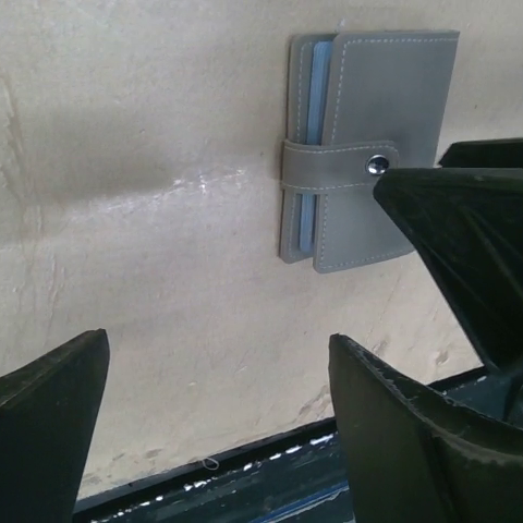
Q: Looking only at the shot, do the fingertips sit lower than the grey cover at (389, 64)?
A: yes
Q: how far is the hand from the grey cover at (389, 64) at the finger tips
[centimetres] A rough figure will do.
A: 14 centimetres
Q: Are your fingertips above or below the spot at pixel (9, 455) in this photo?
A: above
